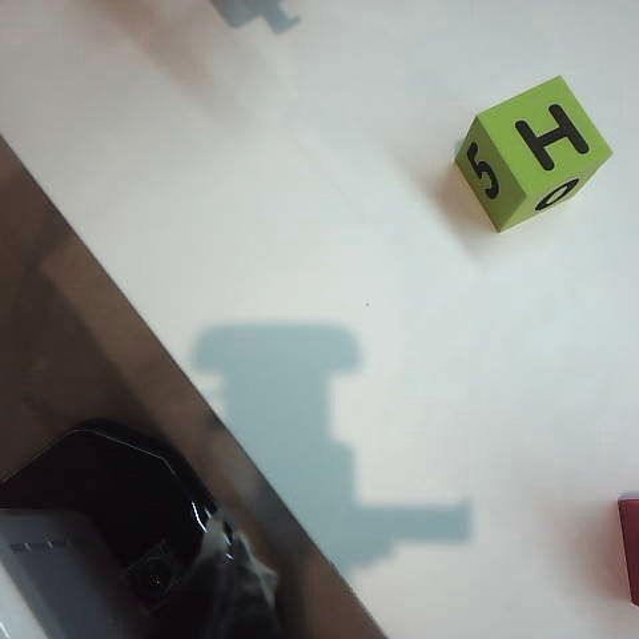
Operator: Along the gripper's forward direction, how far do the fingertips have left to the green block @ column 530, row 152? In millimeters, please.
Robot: 245 mm
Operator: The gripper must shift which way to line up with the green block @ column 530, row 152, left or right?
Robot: right
